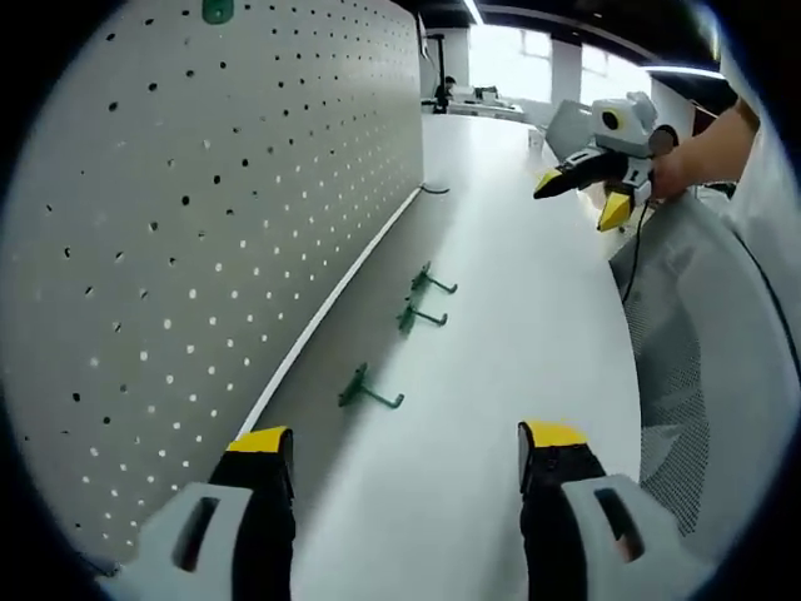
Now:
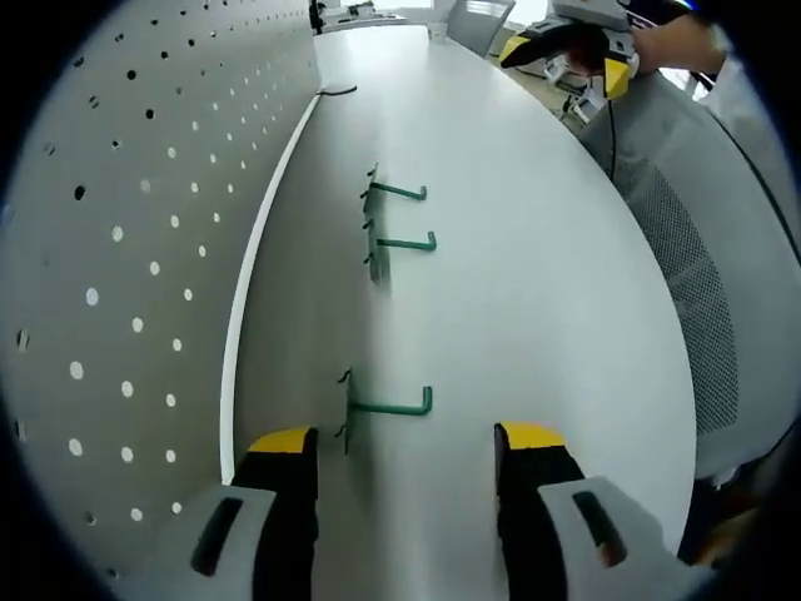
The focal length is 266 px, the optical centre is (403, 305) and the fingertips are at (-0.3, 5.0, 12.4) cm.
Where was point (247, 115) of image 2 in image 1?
[345, 192]
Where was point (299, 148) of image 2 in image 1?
[384, 239]
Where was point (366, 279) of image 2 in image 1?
[395, 326]
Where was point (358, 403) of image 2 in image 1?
[360, 384]
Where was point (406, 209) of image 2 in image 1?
[437, 296]
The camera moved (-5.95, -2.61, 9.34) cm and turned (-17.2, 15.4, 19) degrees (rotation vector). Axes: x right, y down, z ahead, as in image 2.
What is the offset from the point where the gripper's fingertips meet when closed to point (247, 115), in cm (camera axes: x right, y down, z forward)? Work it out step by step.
Same point in image 1: (345, 192)
Lens distortion: too large to triangulate
Depth by eye ≈ 13.0 cm
Right of the camera ≈ -11.4 cm
Down from the camera ≈ -13.8 cm
From the fingertips = (right, down, depth) - fingertips = (-11.4, -13.8, 13.0) - (-0.3, 5.0, 12.4) = (-11.1, -18.8, 0.6) cm
Between the fingers? no
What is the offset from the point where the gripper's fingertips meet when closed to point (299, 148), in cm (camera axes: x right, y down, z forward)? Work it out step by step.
Same point in image 1: (384, 239)
Lens distortion: too large to triangulate
Depth by eye ≈ 22.4 cm
Right of the camera ≈ -10.8 cm
Down from the camera ≈ -16.3 cm
From the fingertips = (right, down, depth) - fingertips = (-10.8, -16.3, 22.4) - (-0.3, 5.0, 12.4) = (-10.5, -21.3, 10.0) cm
Between the fingers? no
